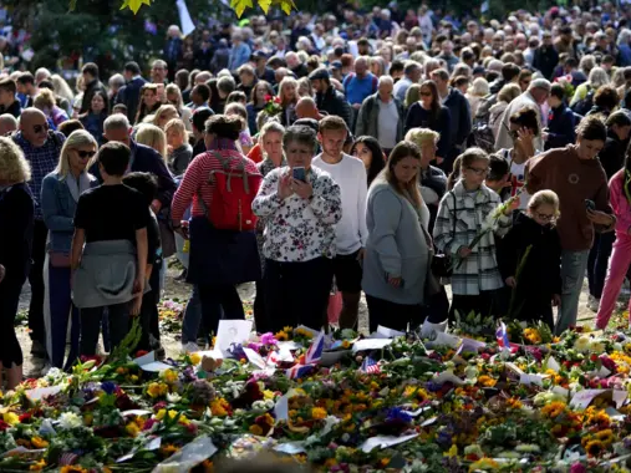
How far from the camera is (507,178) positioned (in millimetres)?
20483

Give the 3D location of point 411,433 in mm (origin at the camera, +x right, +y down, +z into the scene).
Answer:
(413, 850, 12001)

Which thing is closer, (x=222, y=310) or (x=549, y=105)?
(x=222, y=310)

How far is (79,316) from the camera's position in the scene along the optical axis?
18827 millimetres

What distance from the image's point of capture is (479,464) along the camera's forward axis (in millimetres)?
11126

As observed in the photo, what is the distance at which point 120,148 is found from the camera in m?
16.8

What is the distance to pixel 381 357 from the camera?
1440 centimetres

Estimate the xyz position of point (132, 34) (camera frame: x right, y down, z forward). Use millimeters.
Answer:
(-3543, -3917, 53854)

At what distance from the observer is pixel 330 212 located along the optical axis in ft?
57.8

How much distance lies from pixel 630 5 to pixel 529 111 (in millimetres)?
56086

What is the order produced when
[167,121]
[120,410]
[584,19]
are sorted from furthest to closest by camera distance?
[584,19]
[167,121]
[120,410]

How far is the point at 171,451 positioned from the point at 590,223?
8507mm

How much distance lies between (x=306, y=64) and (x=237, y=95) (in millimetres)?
13039

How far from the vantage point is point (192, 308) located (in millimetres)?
20081

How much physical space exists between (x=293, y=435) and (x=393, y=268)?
5.70 metres

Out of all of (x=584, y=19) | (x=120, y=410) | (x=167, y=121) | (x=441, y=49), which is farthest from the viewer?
(x=584, y=19)

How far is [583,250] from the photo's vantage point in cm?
1965

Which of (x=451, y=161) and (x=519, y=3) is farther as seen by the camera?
(x=519, y=3)

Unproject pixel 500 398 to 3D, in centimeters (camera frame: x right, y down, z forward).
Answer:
(86, 76, 1296)

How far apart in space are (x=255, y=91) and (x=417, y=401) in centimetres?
1940

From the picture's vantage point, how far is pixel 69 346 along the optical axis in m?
20.8

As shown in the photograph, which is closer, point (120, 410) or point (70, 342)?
point (120, 410)

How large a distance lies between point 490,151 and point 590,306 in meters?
4.30
